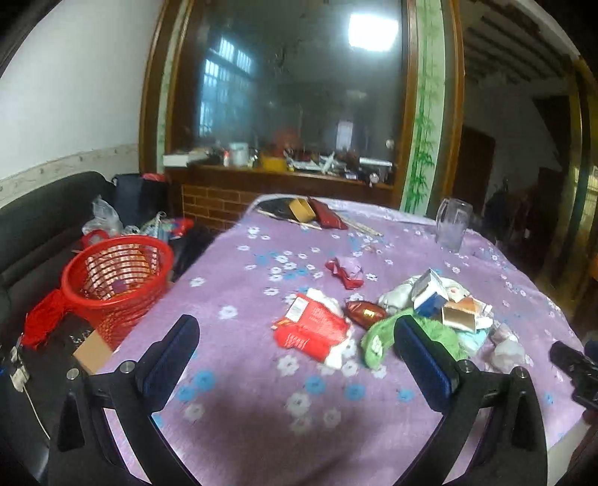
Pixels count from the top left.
(1) Find which of point [466, 256] and the red basket at [116, 277] lies farther from the camera.
Solution: Point [466, 256].
(2) in the picture how much farther away point [163, 77] is than the purple table at [243, 411]
Report lengths in inches.
Solution: About 32.4 inches.
(3) Give me the depth of point [208, 105]. Report lengths in inches.
Solution: About 44.0 inches.
(4) Range to point [243, 129] (inches)?
Solution: About 43.8 inches.
(5) What's the range from the camera to point [450, 346] (inches)?
Solution: About 7.8 inches.
(6) Has point [315, 271] got more than 20 inches of space between it and the camera?
Solution: No.
